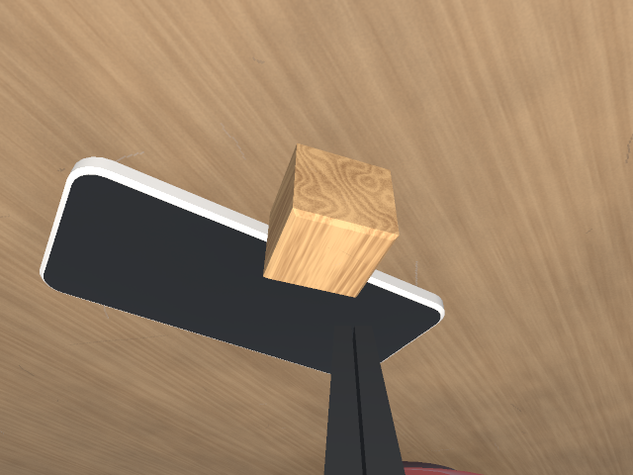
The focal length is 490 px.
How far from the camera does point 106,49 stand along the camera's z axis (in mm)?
135

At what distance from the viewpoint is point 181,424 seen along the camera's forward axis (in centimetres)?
32.5

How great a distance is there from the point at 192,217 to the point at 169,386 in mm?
153

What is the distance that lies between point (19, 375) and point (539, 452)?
0.35 meters

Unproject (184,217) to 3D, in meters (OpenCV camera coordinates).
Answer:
(-0.046, -0.007, 0.171)

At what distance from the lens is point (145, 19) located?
0.423ft

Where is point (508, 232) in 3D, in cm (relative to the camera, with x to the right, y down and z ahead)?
(7.3, -0.2, 18.6)

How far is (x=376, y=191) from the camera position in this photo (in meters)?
0.15

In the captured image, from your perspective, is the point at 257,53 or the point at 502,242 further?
the point at 502,242

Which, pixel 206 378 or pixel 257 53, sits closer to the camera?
pixel 257 53

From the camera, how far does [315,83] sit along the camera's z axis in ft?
0.47

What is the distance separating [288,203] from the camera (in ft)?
0.47

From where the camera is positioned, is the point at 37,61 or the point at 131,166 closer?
the point at 37,61

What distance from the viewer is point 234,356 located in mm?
259

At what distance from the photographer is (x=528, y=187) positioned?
0.17 m

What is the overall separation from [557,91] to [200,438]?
1.022 ft

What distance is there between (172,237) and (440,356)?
0.503 ft
